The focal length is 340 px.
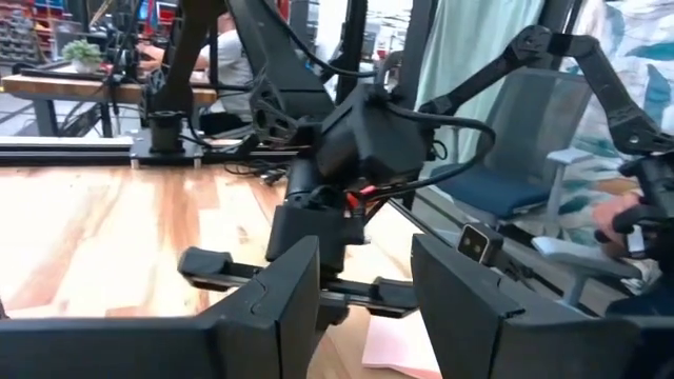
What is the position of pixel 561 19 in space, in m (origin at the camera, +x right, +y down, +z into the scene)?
(1.396, -1.085, 2.114)

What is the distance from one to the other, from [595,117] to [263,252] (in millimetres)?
2018

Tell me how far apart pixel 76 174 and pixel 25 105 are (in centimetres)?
460.4

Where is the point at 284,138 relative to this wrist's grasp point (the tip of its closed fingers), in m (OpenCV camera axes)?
(-0.058, -0.066, 0.191)

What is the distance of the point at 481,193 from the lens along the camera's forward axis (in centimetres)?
181.5

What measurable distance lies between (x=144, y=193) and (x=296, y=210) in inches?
16.20

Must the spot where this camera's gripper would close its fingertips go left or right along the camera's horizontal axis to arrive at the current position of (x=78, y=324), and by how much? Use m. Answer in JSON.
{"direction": "left", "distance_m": 0.037}

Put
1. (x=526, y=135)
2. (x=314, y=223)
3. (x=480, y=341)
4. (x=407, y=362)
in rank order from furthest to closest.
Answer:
(x=526, y=135) → (x=407, y=362) → (x=314, y=223) → (x=480, y=341)

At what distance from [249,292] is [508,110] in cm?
232.1

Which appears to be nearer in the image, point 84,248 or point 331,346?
point 331,346

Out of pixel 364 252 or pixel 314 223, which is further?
pixel 364 252

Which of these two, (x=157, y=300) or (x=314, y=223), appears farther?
(x=157, y=300)

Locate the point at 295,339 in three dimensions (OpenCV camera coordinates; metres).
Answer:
(-0.009, 0.031, 0.071)

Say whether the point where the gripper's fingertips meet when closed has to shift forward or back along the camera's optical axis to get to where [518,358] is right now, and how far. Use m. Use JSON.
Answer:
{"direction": "back", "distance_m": 0.055}

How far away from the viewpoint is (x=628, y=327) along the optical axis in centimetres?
3.6

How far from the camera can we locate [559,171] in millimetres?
1619

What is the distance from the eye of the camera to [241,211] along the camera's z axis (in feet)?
1.72

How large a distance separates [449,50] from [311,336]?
119.12 inches

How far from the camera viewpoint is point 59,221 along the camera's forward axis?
17.01 inches

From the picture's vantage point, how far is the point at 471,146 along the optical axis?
2276mm

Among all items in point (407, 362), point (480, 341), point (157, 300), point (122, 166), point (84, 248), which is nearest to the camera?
point (480, 341)

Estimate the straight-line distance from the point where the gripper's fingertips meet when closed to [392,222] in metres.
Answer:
0.45

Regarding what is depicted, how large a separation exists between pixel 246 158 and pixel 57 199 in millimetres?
326

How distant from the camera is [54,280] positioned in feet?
1.10

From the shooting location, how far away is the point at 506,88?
2066 mm

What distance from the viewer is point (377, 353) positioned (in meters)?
0.30

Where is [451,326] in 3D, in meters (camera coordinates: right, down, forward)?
(0.026, 0.031, 0.078)
